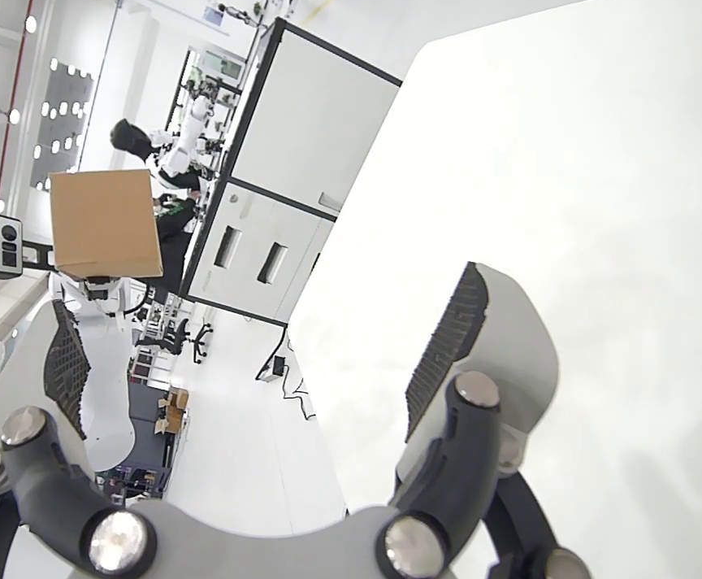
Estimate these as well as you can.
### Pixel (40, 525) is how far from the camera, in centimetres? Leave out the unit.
5.4

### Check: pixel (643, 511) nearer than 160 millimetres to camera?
No.

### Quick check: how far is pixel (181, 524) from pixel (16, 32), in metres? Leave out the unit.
6.349

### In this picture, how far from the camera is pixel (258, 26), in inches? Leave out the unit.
189.4

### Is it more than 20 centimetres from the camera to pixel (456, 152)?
Yes.

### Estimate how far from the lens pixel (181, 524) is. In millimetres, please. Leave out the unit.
58

